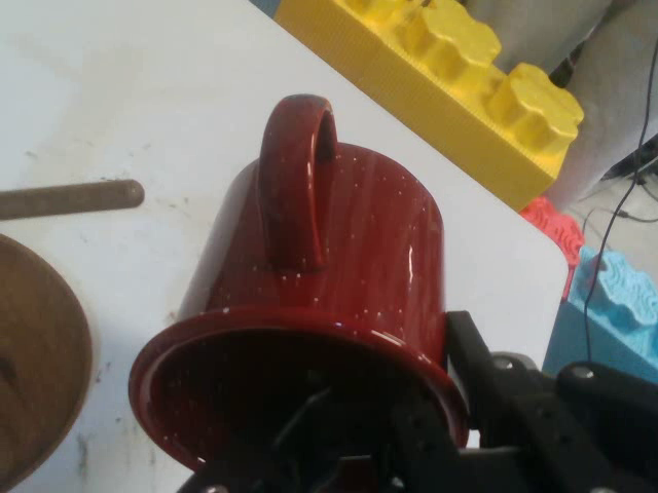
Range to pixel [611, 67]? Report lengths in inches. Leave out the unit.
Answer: 35.2
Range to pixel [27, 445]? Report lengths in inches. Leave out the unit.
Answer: 11.2
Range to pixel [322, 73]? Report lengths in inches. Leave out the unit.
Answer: 22.8
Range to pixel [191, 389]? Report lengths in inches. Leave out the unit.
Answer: 7.4
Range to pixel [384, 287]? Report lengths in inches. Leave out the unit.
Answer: 5.9
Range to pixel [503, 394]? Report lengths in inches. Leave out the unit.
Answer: 5.1
